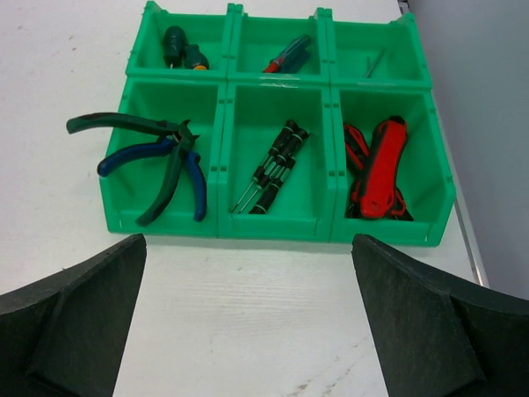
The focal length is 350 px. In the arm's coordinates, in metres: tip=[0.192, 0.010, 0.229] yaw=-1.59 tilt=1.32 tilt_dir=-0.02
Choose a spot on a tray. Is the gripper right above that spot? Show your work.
Tray: at (271, 227)
Spot straight below the gripper: (249, 316)
Gap right in the image ≈ 0.023 m
Gap up in the image ≈ 0.084 m
Image right, in the arm's axes = (cos(yaw), sin(yaw)) = (cos(-1.59), sin(-1.59)) = (-0.019, -1.000)
Image up, in the arm's axes = (-sin(yaw), cos(yaw)) = (1.000, -0.019)
Move = gap right × image right + gap up × image up = 0.023 × (-0.019, -1.000) + 0.084 × (1.000, -0.019) = (0.084, -0.025) m
Target = tip + move = (0.192, 0.010) + (0.084, -0.025) = (0.276, -0.015) m
Length of the move = √(0.084² + (-0.025)²) = 0.088 m
Lined up (within 0.02 m)? 0.088 ≥ 0.02, so no
